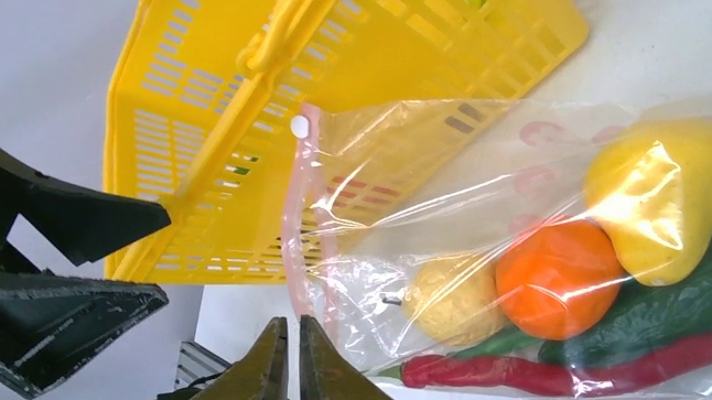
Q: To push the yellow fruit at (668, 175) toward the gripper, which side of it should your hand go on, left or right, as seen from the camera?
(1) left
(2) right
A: (2)
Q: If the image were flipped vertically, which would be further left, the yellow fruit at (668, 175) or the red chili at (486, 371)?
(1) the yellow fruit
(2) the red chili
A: (2)
